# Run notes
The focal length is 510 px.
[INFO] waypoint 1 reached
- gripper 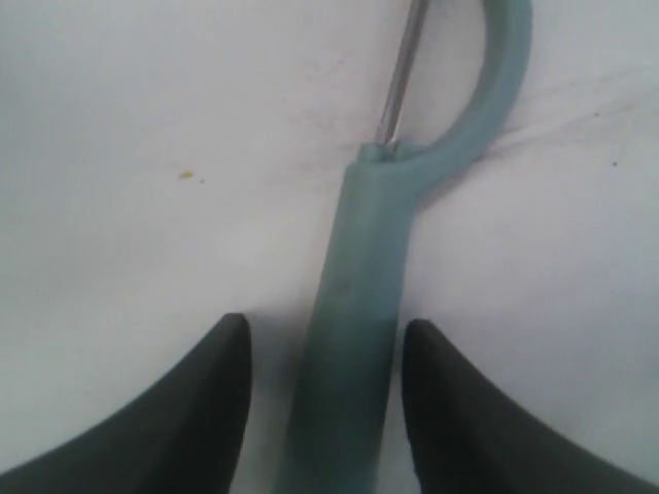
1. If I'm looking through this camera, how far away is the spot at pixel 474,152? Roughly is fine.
12 cm
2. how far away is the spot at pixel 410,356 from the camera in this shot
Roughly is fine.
10 cm
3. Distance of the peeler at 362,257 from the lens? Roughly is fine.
12 cm
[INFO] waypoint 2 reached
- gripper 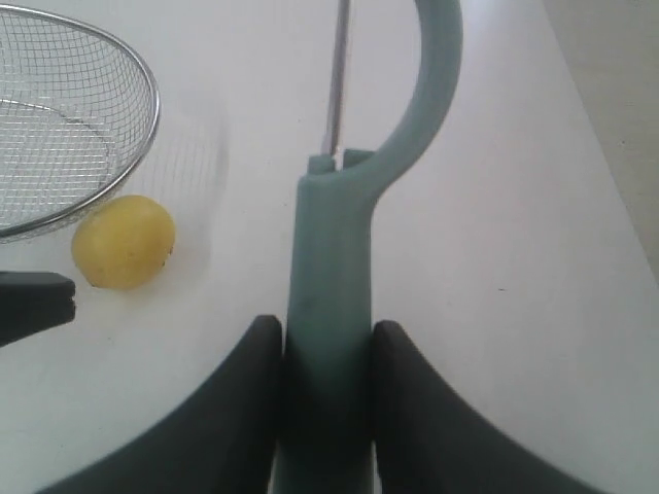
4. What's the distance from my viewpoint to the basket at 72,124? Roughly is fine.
44 cm
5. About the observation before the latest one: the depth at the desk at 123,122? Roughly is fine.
12 cm
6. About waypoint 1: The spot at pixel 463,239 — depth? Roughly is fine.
13 cm
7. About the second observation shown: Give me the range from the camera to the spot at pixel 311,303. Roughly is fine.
11 cm
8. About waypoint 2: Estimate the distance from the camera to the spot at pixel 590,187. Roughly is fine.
43 cm
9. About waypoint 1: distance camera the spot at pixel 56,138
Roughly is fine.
12 cm
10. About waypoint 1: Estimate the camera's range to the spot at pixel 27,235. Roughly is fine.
12 cm
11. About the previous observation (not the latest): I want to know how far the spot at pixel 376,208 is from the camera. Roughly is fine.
12 cm
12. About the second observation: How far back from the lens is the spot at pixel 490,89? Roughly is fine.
49 cm
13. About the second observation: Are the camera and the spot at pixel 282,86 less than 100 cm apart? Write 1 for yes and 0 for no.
1
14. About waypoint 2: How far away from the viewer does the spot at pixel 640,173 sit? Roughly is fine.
45 cm
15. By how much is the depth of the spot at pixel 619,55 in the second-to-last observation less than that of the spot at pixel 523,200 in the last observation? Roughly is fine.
29 cm
